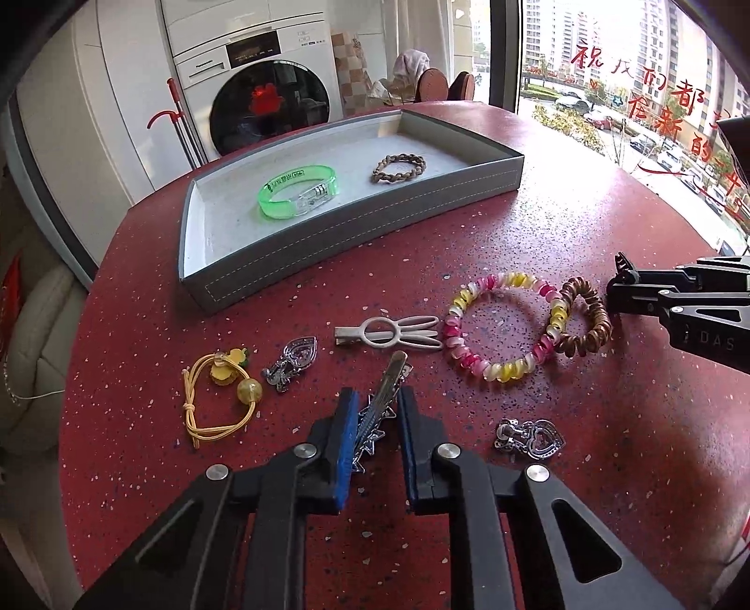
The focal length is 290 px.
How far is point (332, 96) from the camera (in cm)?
93.7
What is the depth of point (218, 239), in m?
0.222
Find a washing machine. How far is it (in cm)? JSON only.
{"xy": [263, 85], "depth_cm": 74.8}
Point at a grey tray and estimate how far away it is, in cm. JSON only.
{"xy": [356, 221], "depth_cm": 17.8}
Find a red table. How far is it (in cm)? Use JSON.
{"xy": [469, 235], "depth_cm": 19.6}
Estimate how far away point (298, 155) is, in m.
0.302
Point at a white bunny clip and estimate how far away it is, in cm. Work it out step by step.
Pixel: (389, 332)
Edges: (333, 332), (438, 332)
Size in pixels = 438 - 333 = 105 px
Actual size ≈ 5.3 cm
Depth = focal length · actual size / size in pixels = 290 · 5.3 / 105 = 14.6 cm
